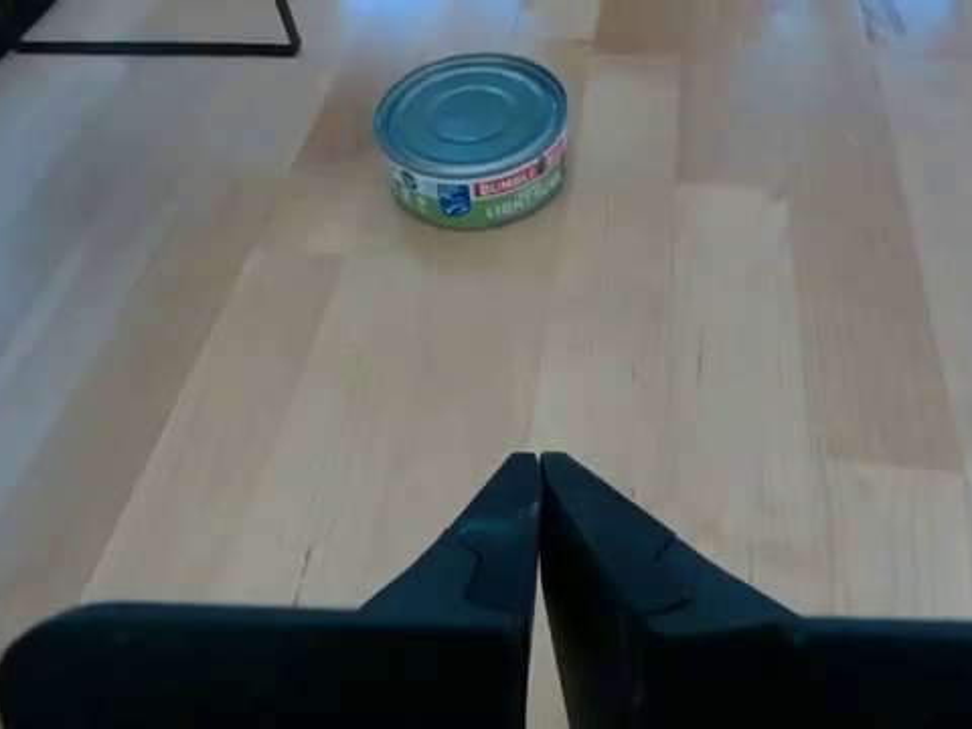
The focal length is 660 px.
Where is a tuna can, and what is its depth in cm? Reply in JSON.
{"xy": [470, 138], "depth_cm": 27.1}
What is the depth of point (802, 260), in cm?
25.2
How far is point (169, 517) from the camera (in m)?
0.222
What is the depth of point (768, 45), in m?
0.329
